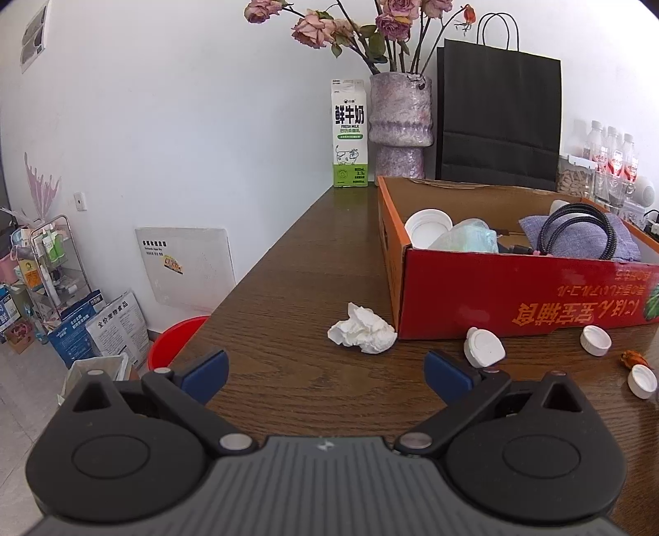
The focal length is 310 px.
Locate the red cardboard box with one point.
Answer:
[514, 288]

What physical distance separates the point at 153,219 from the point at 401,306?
1011 mm

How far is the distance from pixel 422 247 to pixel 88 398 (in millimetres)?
240

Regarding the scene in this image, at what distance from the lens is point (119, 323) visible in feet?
3.545

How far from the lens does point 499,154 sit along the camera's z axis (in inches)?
19.73

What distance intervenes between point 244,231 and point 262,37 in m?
0.551

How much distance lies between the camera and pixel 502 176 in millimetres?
518

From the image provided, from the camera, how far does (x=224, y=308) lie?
0.843 ft

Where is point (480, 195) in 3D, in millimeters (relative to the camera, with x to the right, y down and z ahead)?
(206, -107, 366)

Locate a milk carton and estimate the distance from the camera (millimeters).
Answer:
(349, 131), 574 millimeters

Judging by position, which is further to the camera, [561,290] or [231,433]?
[561,290]

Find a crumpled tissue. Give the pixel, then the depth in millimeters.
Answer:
(363, 329), 200 millimeters

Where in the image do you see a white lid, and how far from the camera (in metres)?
(484,351), 0.179 metres

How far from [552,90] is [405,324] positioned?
1.904 ft

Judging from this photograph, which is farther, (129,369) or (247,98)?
(129,369)

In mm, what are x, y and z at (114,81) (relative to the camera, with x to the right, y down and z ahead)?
(-732, -669, 708)

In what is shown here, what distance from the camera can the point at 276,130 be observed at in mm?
704

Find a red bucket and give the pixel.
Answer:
[176, 342]

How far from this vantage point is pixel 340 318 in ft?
0.787

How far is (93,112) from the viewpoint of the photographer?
2.569 ft

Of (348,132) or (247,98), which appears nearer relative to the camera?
(348,132)

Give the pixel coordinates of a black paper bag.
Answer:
(499,114)

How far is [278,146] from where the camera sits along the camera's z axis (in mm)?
723
